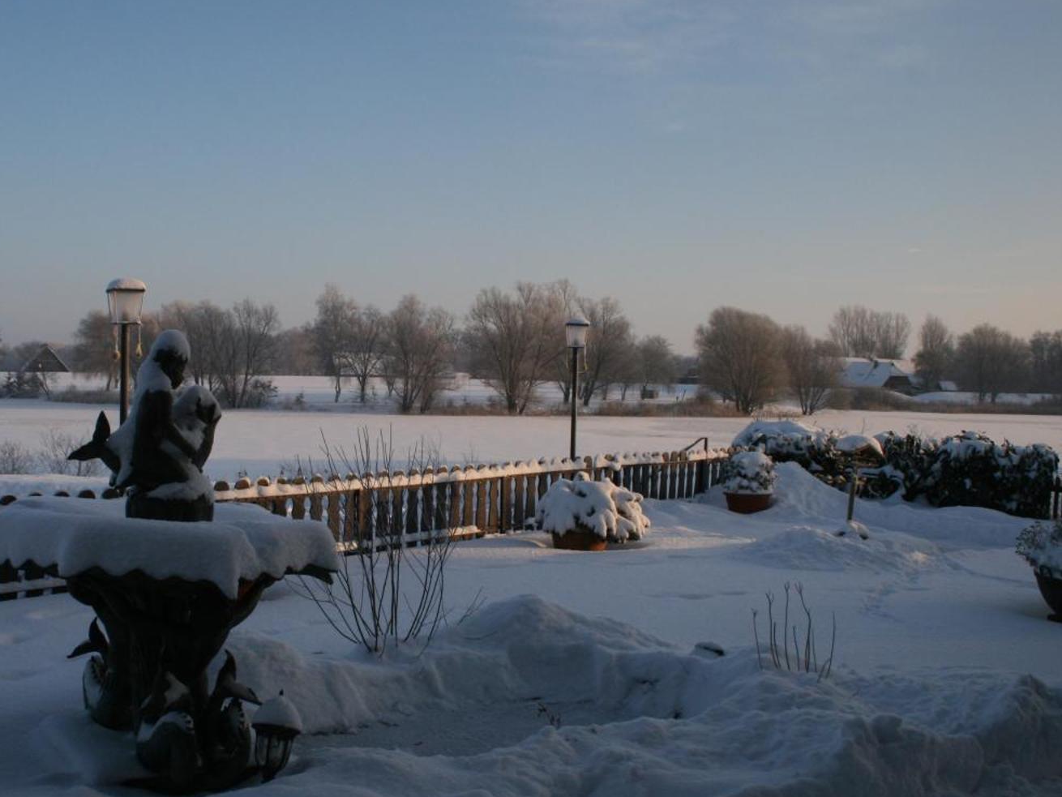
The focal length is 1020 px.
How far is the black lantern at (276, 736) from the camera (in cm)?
434.8
